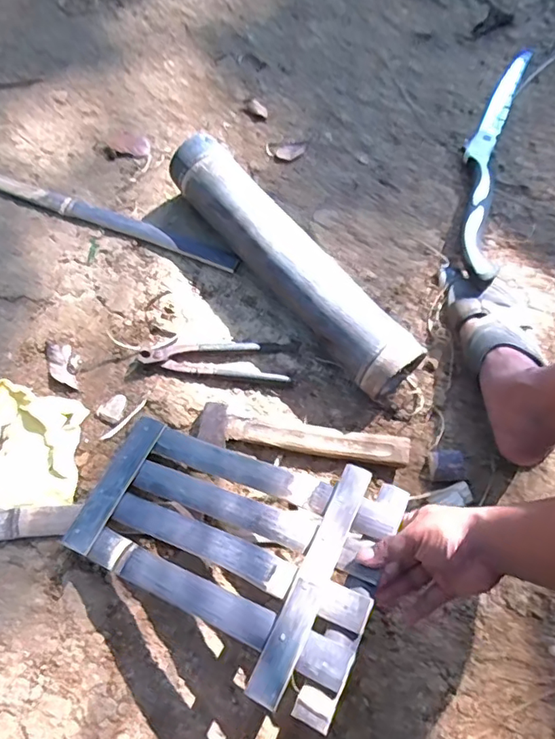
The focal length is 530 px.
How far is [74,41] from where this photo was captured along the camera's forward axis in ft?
3.312

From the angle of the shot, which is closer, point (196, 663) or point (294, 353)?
point (196, 663)

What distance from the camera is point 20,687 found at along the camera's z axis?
567 millimetres

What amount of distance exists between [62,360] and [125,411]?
119mm

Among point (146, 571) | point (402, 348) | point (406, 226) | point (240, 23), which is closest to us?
point (146, 571)

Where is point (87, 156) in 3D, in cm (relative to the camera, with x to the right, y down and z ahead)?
(-32.2, -36.3, 89.2)

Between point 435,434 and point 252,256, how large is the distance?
13.80 inches

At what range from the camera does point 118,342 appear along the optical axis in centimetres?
72.8

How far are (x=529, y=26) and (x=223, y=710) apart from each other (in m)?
1.346

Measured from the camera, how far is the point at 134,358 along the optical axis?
73.5 centimetres

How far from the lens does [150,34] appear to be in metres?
1.040

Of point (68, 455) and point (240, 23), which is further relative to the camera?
point (240, 23)

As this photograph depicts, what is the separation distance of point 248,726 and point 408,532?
0.951 feet

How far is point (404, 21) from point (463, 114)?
29.2 centimetres

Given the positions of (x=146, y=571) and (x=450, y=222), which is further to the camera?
(x=450, y=222)

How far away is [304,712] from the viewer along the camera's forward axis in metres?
0.462

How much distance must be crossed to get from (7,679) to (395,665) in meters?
0.427

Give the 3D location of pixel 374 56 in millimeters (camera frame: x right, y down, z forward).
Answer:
(192, -616, 1033)

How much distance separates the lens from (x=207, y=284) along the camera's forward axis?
0.788 m

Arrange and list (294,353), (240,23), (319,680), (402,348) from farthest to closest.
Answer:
(240,23) → (294,353) → (402,348) → (319,680)

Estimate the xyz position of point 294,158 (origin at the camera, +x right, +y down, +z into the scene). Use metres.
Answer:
(0.029, -0.364, 0.905)

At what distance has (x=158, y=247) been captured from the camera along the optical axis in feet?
2.648

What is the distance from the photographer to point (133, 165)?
2.898 ft
